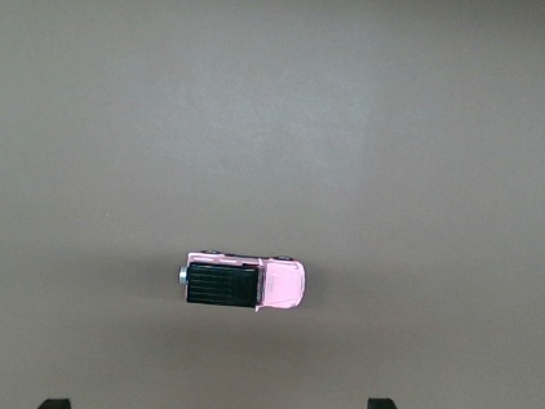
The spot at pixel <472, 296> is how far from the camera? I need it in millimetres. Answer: 560
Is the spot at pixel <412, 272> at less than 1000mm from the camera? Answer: yes
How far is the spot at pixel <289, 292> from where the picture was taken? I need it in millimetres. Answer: 524
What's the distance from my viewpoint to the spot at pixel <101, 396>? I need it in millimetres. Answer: 550
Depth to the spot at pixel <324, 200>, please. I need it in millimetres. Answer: 549
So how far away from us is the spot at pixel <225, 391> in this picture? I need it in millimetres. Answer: 556
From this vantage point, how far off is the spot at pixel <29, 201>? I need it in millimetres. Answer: 537
